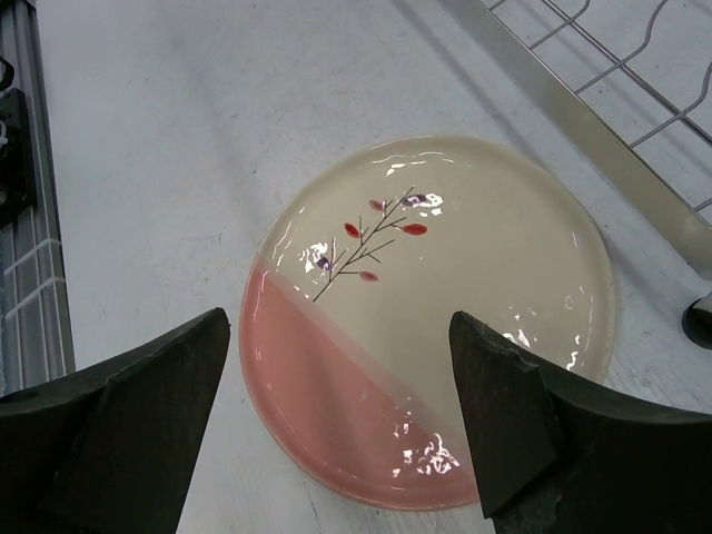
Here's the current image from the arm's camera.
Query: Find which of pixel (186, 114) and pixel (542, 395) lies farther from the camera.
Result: Pixel (186, 114)
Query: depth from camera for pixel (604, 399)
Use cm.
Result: 7.6 centimeters
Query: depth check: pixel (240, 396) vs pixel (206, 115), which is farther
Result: Pixel (206, 115)
